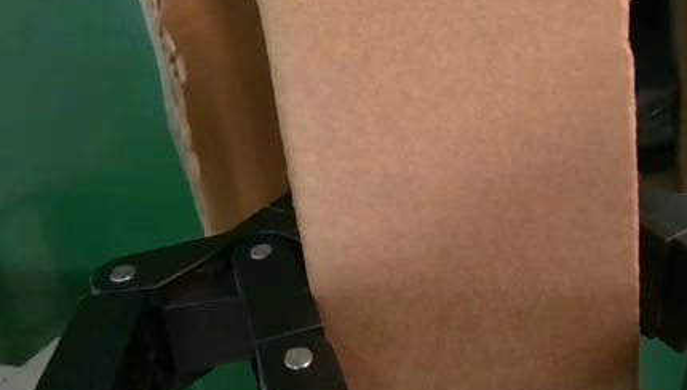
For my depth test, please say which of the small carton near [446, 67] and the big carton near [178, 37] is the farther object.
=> Comparing how far the small carton near [446, 67] and the big carton near [178, 37] are from the camera, the farther is the big carton.
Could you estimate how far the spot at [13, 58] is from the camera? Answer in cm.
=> Looking through the camera, the spot at [13, 58] is about 154.8 centimetres away.
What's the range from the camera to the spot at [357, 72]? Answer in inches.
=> The spot at [357, 72] lies at roughly 4.1 inches from the camera.
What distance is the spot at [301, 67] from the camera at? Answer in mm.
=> The spot at [301, 67] is at a depth of 106 millimetres.
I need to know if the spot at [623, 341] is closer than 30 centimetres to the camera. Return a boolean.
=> true
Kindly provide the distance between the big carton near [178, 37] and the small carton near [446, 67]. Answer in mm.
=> Between the big carton near [178, 37] and the small carton near [446, 67], the distance is 317 millimetres.
